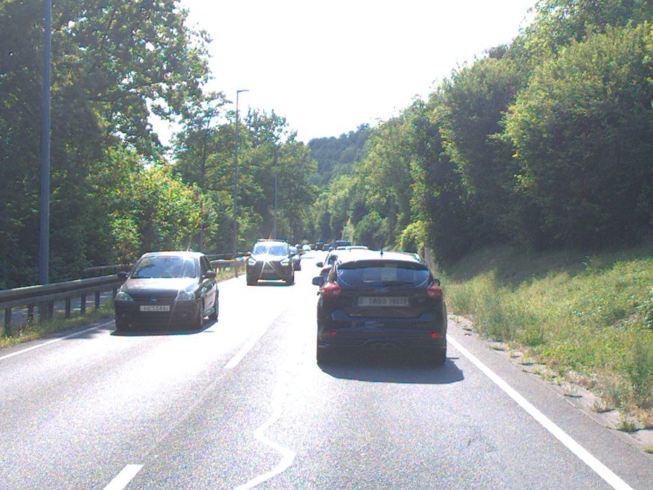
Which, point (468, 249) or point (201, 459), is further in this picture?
point (468, 249)

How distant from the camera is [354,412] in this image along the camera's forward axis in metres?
9.46

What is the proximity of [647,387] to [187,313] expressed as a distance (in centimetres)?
1283

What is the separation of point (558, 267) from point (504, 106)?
9623 mm

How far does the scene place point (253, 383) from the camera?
38.3 ft

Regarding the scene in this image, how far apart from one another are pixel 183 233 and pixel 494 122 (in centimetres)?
2428

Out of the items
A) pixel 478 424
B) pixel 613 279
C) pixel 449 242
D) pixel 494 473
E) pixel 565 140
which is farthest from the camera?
pixel 449 242

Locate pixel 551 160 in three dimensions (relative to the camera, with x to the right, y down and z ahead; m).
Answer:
(6.28, -2.23, 28.19)

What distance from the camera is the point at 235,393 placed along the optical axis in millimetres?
10727

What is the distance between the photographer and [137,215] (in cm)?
4728

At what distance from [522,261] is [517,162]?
3039 millimetres

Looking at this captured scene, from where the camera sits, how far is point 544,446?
26.2ft

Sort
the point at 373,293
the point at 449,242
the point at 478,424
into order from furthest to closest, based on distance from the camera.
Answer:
the point at 449,242
the point at 373,293
the point at 478,424

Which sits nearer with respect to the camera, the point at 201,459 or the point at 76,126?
the point at 201,459

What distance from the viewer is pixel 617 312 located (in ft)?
57.0

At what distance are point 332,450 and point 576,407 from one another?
326 cm

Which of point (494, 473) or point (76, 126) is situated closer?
point (494, 473)

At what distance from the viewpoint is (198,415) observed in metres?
9.24

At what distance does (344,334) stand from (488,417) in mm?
3896

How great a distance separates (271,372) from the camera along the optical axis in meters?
12.6

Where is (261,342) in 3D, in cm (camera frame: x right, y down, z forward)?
(-107, 153, 1671)

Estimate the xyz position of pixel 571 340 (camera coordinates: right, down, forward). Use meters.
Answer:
(3.79, 1.41, 15.61)

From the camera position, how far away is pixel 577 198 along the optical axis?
28271mm
